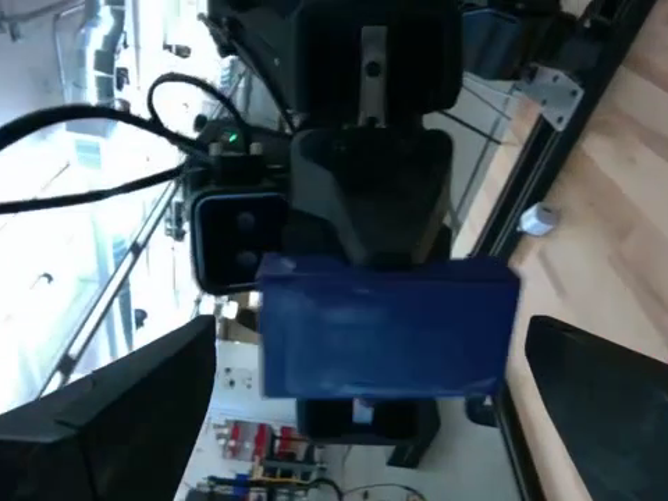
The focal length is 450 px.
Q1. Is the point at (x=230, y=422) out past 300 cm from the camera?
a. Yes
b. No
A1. a.

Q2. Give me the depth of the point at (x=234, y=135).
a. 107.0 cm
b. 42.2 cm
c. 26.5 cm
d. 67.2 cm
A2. c.

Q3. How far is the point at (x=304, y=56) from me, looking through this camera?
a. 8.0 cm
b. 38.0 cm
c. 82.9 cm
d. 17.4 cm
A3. d.

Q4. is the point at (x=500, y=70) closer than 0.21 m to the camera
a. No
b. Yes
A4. a.

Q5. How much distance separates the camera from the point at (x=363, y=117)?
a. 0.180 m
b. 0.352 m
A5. a.

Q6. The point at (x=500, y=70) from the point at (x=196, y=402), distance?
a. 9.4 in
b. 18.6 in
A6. b.

